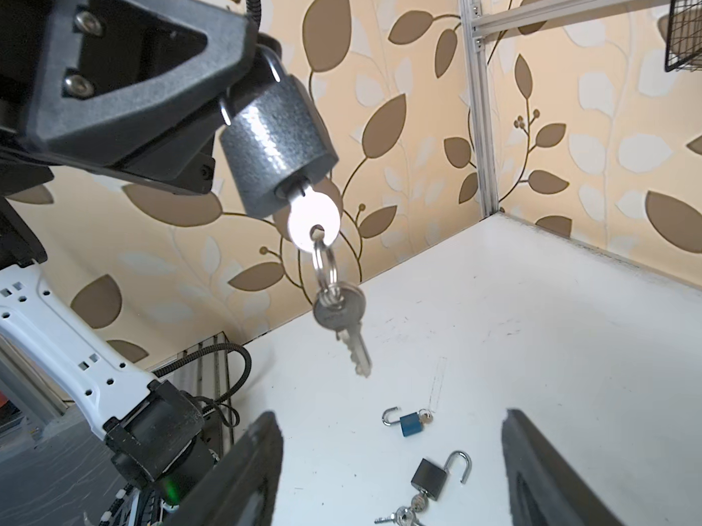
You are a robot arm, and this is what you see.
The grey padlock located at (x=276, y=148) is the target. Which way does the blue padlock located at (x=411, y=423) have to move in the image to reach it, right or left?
Left
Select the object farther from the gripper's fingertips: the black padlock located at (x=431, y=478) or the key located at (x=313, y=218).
The black padlock
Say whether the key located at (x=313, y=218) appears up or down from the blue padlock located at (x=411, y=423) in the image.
Up
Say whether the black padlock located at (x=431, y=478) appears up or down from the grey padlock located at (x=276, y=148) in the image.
Down
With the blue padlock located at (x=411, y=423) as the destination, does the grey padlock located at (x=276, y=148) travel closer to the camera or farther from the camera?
Farther
